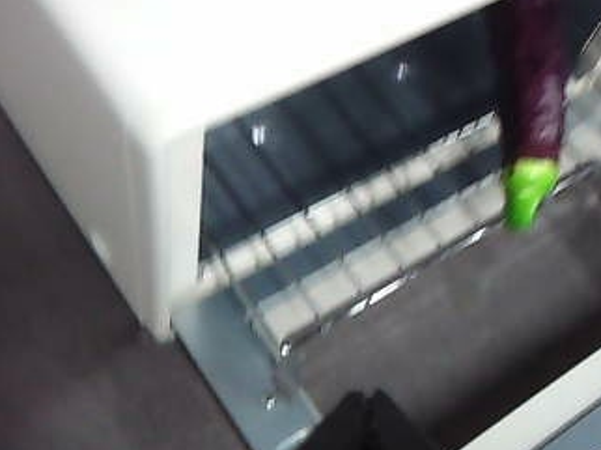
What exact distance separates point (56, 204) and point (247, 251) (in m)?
0.119

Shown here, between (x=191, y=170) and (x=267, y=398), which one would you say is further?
(x=267, y=398)

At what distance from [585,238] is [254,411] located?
0.234m

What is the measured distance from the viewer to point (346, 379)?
43.8cm

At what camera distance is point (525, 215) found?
39.0 cm

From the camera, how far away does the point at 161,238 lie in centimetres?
30.7

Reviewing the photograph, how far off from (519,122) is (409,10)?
13.2cm

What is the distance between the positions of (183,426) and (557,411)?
18.1 centimetres

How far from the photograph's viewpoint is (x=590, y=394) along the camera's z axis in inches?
15.73

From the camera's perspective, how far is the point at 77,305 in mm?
440

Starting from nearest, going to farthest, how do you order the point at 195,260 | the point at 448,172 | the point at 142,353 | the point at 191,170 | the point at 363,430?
1. the point at 363,430
2. the point at 191,170
3. the point at 195,260
4. the point at 142,353
5. the point at 448,172

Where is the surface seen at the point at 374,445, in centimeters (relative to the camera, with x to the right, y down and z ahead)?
(1.0, 2.9, 10.9)

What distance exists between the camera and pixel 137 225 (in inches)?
12.11

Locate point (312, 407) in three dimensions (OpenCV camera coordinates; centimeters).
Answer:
(0.6, 8.4, 38.5)

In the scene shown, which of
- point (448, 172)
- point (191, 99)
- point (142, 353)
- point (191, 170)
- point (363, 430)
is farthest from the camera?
point (448, 172)

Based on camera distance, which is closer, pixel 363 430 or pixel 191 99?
pixel 363 430

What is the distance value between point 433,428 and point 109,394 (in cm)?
16.3

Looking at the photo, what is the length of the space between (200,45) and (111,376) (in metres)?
0.217

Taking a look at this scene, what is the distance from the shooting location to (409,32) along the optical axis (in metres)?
0.278

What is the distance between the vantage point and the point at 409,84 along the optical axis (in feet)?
1.576

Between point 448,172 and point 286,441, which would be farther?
point 448,172

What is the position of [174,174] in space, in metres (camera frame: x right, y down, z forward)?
(-0.039, -0.016, 0.271)

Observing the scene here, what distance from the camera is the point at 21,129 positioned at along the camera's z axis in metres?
0.431
